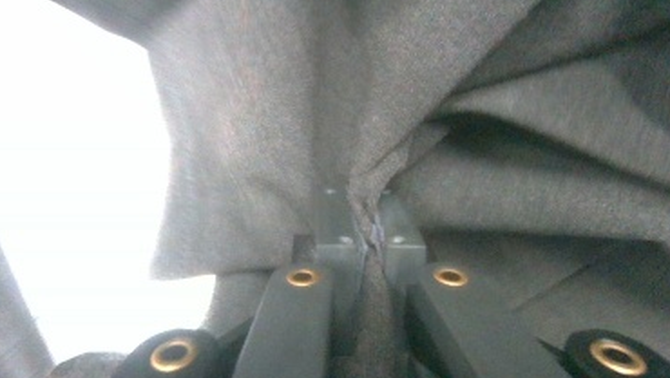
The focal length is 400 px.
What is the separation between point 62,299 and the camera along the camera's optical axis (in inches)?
5.92

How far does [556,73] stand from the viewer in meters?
0.102

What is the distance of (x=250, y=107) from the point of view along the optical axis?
0.105 metres

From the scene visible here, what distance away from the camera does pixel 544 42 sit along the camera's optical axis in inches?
3.80

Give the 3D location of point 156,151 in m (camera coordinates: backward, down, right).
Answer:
(-0.135, -0.013, -0.062)

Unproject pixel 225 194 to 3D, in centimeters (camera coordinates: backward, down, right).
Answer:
(-11.8, 0.2, -3.3)

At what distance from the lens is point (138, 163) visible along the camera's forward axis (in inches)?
5.46

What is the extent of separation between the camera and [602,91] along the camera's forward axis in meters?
0.103

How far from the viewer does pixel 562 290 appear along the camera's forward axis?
0.406 feet

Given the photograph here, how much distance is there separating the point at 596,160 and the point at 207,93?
10.7 cm

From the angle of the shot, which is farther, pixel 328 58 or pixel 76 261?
pixel 76 261

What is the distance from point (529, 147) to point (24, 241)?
0.186m

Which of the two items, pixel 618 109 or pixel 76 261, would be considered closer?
pixel 618 109

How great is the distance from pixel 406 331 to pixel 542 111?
0.064 m

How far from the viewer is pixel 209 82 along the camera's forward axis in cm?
11.1

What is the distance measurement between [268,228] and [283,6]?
0.060 metres

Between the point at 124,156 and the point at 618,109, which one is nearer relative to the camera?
the point at 618,109

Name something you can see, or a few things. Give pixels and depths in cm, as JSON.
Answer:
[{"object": "garment", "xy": [480, 105], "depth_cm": 10.1}]
